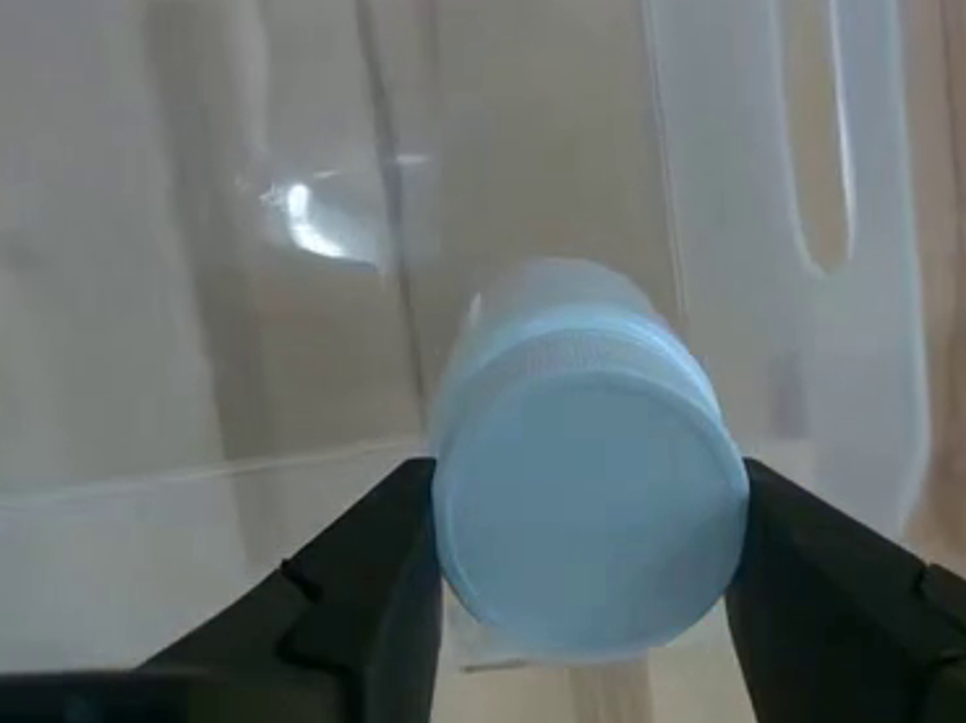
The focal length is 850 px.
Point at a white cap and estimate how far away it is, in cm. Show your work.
Position in the image: (588, 473)
Edge pixels: (439, 460), (740, 460)
Apparent size = 740 − 439 = 301 px
True size ≈ 3.2 cm
Distance from the camera = focal length × true size / apparent size = 850 × 3.2 / 301 = 9.0 cm
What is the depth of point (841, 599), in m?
0.08
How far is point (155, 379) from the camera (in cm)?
17.8
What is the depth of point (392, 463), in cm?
18.5
